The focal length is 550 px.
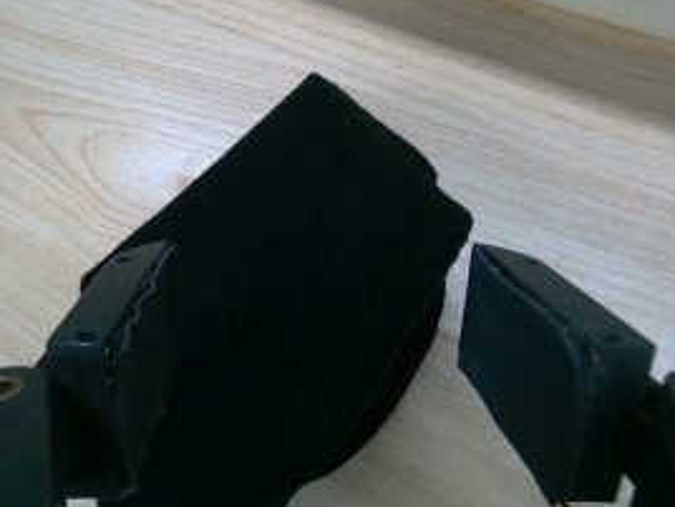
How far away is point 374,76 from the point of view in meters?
0.171

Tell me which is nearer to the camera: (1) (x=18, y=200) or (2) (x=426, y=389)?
(2) (x=426, y=389)

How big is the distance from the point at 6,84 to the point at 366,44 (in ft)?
0.444

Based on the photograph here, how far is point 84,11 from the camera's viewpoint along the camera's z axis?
19.5 cm

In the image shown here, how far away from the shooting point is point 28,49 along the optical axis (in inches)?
7.67

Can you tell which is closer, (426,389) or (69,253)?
(426,389)

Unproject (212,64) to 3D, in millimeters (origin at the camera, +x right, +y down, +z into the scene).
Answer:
(-42, -64, 181)

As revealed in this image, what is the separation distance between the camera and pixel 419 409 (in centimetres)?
14.7

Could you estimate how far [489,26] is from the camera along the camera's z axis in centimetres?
16.9

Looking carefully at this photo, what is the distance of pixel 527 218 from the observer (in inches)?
6.10

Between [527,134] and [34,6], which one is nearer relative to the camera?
[527,134]

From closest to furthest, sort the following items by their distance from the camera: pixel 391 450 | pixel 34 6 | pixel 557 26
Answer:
pixel 391 450 → pixel 557 26 → pixel 34 6

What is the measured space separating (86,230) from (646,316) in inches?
6.43

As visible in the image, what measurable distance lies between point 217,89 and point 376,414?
11.3 centimetres

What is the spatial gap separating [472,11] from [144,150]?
112 mm

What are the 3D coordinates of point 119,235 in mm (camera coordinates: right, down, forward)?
(-71, -6, 171)

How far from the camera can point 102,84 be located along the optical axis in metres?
0.186

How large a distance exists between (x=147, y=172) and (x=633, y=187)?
0.142 metres

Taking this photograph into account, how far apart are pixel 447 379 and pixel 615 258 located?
0.174 feet

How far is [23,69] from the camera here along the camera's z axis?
0.633 ft

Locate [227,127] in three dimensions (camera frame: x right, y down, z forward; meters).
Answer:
(-0.036, -0.041, 0.175)

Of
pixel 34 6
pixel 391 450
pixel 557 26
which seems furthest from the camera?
pixel 34 6

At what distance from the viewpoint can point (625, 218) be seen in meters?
0.152
